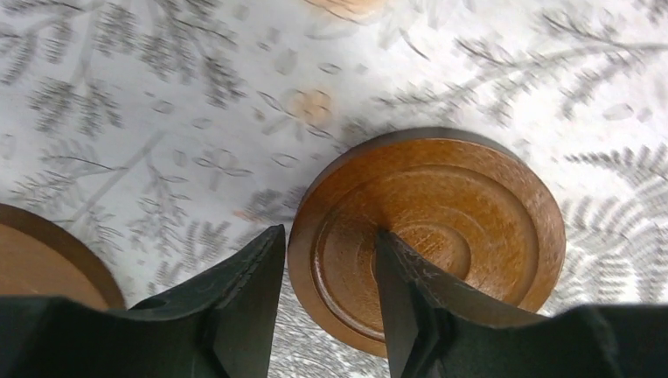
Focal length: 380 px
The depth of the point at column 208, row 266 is 17.1 cm.
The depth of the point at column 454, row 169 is 13.3 cm.
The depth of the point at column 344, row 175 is 13.8 cm.
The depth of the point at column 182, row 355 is 5.1 cm.
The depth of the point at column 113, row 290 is 17.6 cm.
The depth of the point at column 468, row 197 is 13.7 cm.
